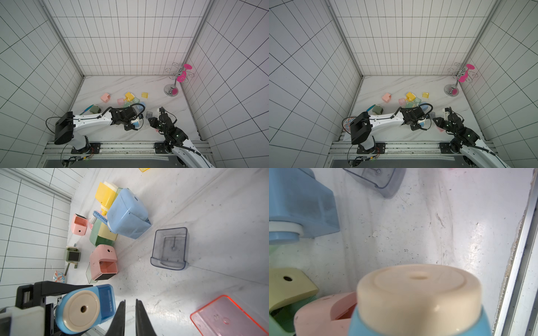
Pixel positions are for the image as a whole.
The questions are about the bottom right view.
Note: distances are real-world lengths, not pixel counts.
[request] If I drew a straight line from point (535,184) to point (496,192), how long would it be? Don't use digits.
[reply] five centimetres
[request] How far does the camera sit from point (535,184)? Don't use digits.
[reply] fifteen centimetres
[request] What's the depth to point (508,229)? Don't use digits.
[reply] fifteen centimetres
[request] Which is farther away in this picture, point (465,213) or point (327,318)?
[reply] point (465,213)
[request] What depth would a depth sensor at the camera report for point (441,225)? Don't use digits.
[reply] sixteen centimetres
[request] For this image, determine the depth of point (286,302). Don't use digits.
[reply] fifteen centimetres
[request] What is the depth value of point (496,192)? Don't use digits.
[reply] fifteen centimetres
